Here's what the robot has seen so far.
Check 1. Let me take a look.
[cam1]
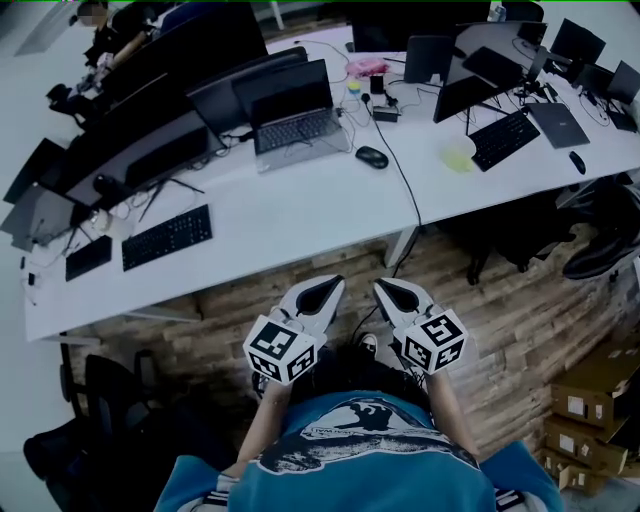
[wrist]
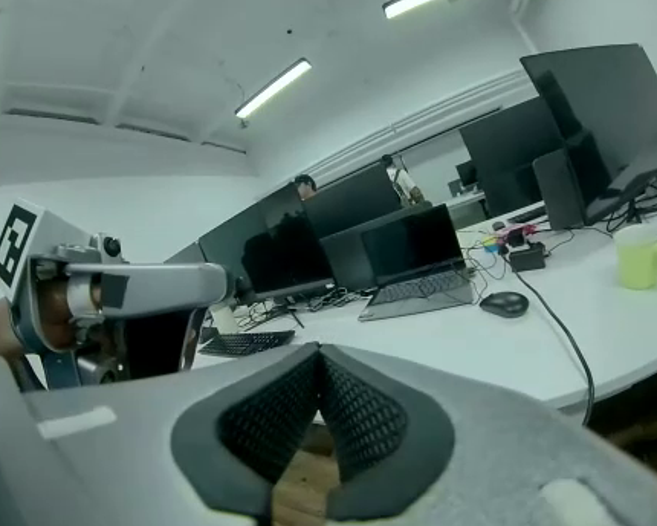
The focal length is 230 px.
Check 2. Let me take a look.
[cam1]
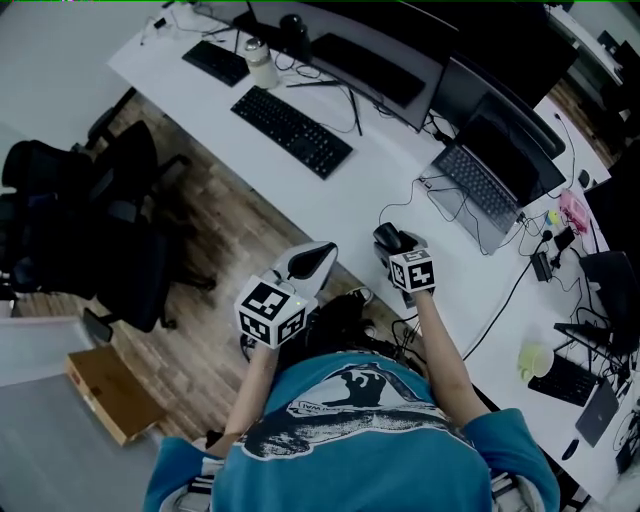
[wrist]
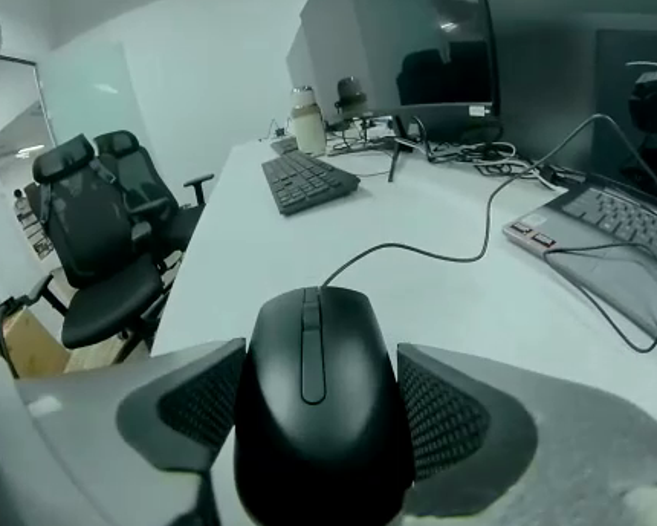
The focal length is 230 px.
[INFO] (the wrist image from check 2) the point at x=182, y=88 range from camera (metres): 1.64
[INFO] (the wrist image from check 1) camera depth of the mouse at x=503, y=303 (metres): 0.39
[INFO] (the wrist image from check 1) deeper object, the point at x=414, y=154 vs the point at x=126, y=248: point at x=414, y=154
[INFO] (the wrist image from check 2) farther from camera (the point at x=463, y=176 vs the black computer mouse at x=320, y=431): point at x=463, y=176
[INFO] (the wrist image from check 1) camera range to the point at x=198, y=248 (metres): 1.03
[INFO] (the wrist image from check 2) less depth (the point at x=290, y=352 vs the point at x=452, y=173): point at x=290, y=352
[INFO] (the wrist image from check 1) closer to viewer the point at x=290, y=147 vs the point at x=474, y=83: point at x=474, y=83
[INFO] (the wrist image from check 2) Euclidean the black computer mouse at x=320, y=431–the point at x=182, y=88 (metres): 2.74
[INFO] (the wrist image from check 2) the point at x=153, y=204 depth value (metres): 0.96
